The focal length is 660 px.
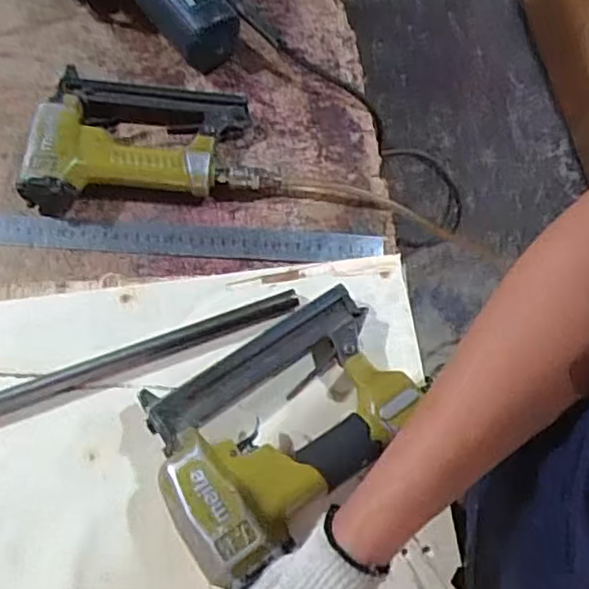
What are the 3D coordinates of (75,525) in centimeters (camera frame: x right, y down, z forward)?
(-16.4, 17.3, 48.9)

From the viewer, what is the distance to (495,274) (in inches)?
53.40

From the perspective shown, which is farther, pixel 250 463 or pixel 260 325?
pixel 260 325

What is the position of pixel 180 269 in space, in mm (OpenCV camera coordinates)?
(-102, -23, 589)

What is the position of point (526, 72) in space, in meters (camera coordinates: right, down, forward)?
(0.526, -0.503, 1.499)

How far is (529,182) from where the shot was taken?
4.680 ft

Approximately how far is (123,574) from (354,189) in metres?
0.38

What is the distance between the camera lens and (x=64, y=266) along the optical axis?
0.58 meters

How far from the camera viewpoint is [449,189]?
4.739 ft

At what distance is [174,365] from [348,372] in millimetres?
140

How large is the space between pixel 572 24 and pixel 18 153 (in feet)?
3.62

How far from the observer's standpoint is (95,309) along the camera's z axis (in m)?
0.54

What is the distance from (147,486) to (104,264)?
0.20 metres

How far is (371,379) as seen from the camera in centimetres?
50.0

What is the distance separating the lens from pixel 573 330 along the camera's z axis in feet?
1.14

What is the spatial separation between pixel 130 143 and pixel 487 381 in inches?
16.69

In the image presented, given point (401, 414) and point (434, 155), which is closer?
point (401, 414)

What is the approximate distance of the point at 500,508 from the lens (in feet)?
1.38

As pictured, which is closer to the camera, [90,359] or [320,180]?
[90,359]

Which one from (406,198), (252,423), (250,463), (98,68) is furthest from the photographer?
(406,198)

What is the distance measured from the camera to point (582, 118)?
4.466 feet

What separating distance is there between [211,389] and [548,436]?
23.9 cm

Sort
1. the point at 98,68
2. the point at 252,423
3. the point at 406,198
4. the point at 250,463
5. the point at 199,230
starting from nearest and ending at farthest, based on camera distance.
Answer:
the point at 250,463, the point at 252,423, the point at 199,230, the point at 98,68, the point at 406,198
